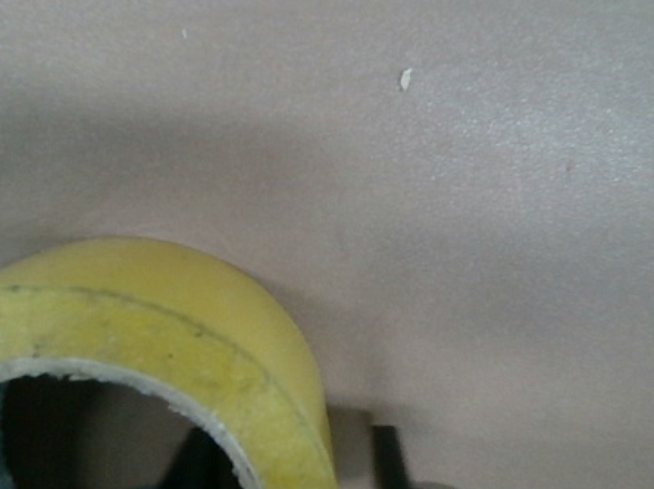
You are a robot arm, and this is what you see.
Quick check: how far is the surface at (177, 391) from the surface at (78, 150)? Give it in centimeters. 6.7 centimeters
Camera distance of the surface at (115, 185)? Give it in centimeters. 13.8 centimeters
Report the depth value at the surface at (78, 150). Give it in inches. 5.4 inches
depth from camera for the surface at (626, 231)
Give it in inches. 5.8 inches
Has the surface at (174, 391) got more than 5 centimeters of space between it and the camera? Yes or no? yes
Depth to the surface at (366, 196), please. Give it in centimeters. 14.2 centimeters
